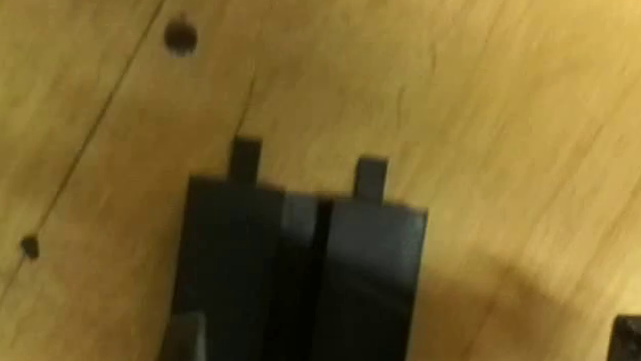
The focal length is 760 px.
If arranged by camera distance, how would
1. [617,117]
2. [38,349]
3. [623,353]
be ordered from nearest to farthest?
[623,353] < [38,349] < [617,117]

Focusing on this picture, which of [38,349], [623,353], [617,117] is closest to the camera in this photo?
[623,353]

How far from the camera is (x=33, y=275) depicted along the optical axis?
0.663ft

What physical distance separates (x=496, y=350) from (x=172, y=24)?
0.424 feet

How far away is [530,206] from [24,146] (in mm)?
142

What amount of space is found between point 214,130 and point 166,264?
0.040m

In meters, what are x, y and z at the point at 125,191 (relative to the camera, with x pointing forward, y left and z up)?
(0.206, 0.054, -0.003)

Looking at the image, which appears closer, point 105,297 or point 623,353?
point 623,353

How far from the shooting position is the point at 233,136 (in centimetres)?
21.0

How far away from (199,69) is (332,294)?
72mm

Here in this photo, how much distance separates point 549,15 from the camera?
0.222 m

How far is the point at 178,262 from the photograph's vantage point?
7.95 inches

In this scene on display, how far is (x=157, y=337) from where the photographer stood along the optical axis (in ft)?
0.674

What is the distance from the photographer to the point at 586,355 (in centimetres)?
22.0

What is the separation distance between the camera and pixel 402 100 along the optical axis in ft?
0.710

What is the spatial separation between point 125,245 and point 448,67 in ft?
0.339

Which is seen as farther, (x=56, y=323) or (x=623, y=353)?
(x=56, y=323)

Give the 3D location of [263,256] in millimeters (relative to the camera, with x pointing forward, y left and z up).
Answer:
(203, 16, -21)

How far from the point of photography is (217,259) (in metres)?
0.201

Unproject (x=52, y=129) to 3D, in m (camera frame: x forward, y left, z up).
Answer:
(0.204, 0.074, 0.014)

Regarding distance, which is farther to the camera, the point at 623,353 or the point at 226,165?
the point at 226,165

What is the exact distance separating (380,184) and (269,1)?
0.194 ft

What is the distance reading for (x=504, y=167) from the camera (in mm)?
219
